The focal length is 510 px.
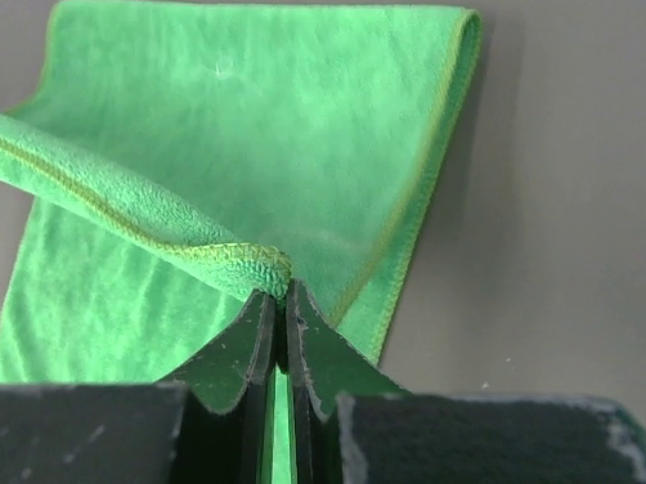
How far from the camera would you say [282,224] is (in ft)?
0.837

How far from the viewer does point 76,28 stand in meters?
0.340

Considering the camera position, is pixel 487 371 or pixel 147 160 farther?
pixel 147 160

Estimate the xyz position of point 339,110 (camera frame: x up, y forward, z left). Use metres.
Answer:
(0.066, 0.252, -0.008)

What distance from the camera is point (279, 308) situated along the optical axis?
123mm

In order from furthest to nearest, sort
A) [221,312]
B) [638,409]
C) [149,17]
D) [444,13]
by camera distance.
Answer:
1. [149,17]
2. [221,312]
3. [444,13]
4. [638,409]

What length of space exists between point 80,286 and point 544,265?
11.25 inches

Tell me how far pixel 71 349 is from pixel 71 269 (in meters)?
0.054

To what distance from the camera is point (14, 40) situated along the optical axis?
396mm

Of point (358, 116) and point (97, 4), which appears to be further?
point (97, 4)

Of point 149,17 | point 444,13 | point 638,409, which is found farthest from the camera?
point 149,17

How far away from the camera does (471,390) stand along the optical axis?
8.84 inches

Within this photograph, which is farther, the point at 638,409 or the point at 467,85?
the point at 467,85

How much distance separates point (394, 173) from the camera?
236 mm

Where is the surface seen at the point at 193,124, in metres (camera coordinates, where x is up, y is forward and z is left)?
(0.070, 0.294, 0.077)

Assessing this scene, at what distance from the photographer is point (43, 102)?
1.130 ft

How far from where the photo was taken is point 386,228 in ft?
0.768

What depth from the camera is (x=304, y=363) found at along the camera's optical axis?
3.45 inches

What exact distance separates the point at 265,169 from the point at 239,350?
0.608ft

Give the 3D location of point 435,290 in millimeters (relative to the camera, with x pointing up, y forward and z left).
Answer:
(-22, 234, -51)

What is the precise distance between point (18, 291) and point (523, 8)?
0.374 metres

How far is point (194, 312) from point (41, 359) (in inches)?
5.63

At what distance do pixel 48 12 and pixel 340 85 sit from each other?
0.915 ft
